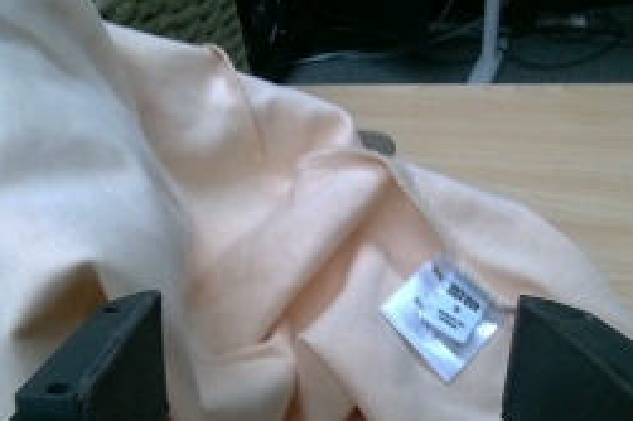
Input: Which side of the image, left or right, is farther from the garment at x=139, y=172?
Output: right
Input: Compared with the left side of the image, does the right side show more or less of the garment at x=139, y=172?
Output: less
